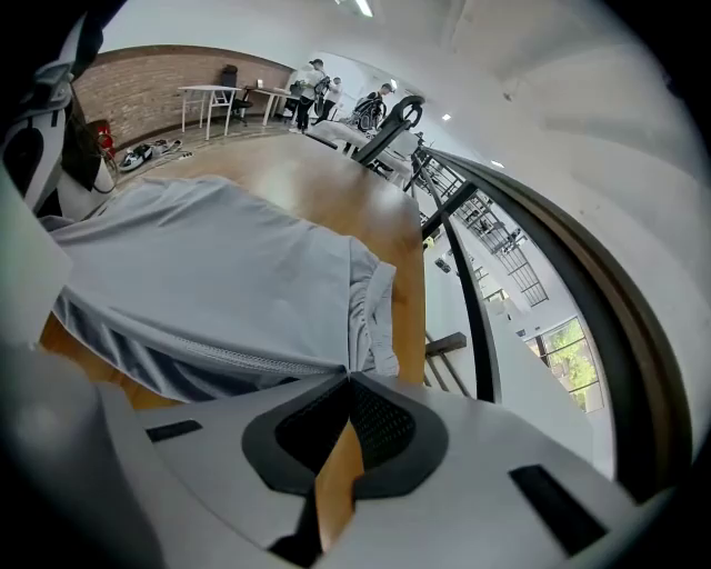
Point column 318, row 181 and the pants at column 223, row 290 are 352 mm apart.
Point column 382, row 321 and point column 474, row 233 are 6263 mm apart.
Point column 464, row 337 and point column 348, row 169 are 2133 mm apart.
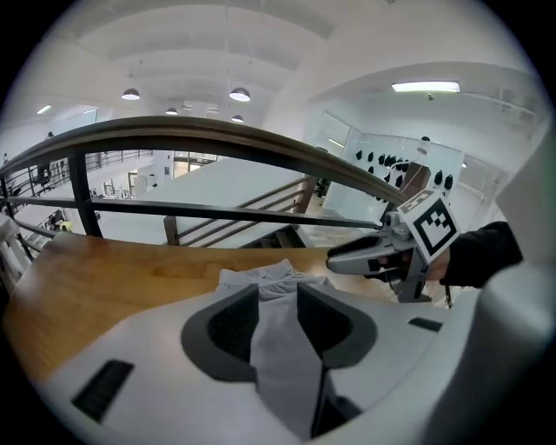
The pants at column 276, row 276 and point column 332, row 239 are 2112 mm apart.
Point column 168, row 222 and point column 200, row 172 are 922 mm apart.
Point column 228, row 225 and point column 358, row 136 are 3871 mm apart.
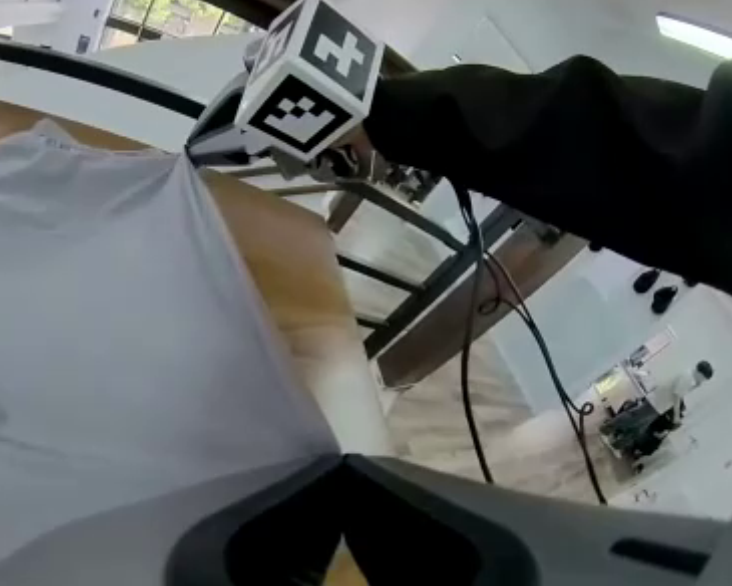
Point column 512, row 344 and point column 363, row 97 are 3005 mm apart.
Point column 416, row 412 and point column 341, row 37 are 1587 mm apart.
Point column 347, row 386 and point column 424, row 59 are 3296 mm apart.
